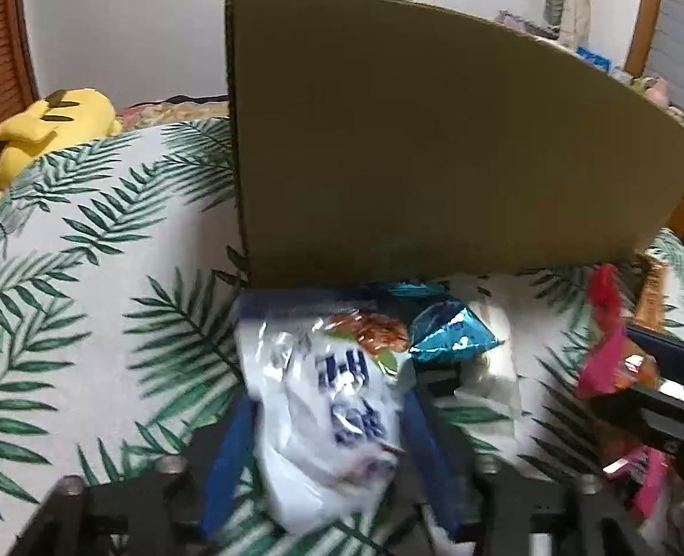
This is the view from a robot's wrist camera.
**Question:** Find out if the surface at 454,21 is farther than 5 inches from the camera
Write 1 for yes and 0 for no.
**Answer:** 0

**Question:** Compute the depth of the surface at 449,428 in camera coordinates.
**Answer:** 3.4 inches

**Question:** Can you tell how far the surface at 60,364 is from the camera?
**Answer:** 4.7 inches

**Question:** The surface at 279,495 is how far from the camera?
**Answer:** 3.8 inches

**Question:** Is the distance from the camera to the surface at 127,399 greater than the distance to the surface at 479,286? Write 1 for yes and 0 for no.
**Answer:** 0

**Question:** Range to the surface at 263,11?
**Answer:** 2.9 inches

